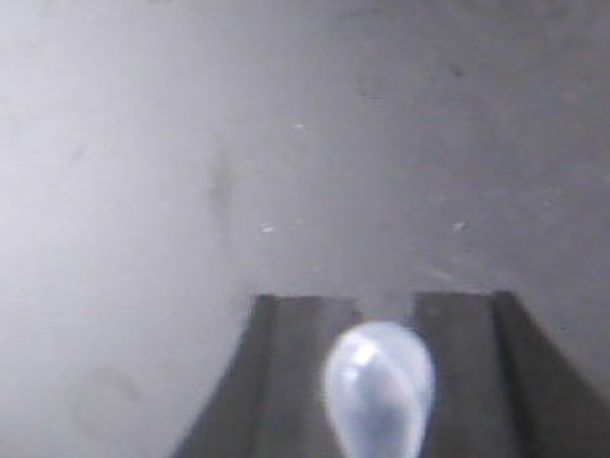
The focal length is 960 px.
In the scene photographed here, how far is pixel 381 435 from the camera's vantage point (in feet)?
0.297

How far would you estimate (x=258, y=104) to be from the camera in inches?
13.67

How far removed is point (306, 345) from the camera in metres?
0.102

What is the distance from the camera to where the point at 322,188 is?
1.058 ft

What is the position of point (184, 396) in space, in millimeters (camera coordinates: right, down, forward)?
(-33, 47, 284)

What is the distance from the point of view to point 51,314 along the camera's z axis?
30.4cm

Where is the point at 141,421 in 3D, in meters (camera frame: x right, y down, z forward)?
(-0.045, 0.053, 0.282)

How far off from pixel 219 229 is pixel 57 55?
0.108 metres

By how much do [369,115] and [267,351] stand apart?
24.5 centimetres

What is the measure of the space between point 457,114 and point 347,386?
254 mm

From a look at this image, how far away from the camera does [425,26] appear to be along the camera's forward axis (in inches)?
14.38

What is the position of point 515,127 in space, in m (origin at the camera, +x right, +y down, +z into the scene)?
(0.074, -0.035, 0.332)

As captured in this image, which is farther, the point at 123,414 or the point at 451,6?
the point at 451,6

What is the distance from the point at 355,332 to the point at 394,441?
14mm

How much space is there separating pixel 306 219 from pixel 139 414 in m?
0.078

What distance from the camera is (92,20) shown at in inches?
14.98

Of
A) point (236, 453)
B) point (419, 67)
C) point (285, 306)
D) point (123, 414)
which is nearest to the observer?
point (236, 453)

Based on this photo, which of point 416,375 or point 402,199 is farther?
point 402,199

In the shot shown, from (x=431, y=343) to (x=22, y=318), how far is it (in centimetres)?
22.7

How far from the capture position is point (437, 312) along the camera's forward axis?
0.104 metres

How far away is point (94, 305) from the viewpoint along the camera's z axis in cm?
30.5

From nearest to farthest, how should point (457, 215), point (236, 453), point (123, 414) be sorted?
point (236, 453) < point (123, 414) < point (457, 215)

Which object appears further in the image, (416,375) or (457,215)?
(457,215)
